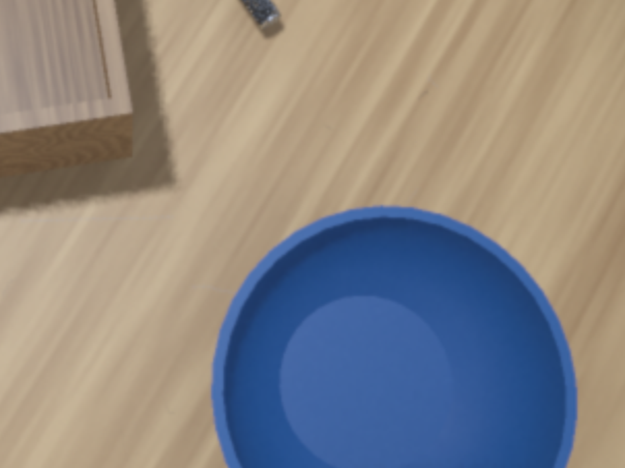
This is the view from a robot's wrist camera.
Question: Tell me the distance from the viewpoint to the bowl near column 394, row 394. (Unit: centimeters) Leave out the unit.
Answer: 28.1

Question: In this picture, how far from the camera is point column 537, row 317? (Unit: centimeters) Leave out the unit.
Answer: 26.4

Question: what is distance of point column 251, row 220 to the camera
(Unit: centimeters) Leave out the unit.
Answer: 28.3

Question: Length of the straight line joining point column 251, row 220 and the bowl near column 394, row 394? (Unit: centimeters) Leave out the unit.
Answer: 6.5

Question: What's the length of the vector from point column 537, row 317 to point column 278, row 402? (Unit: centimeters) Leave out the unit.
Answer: 7.5

